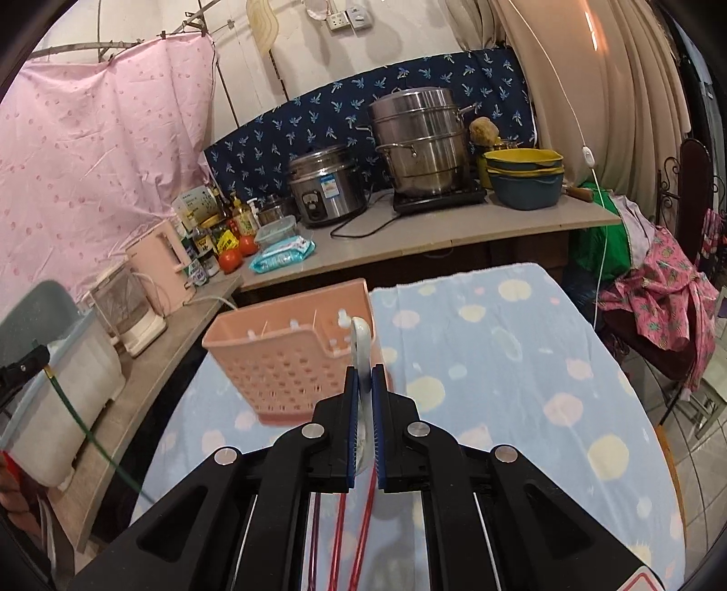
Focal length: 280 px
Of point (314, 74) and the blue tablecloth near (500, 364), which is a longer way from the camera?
Point (314, 74).
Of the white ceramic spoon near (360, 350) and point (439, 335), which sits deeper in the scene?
Point (439, 335).
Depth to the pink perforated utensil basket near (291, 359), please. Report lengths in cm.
27.0cm.
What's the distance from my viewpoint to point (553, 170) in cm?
53.1cm.
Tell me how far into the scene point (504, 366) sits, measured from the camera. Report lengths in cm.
31.8cm.
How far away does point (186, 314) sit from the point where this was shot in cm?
63.2cm.
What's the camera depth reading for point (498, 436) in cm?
24.5cm.
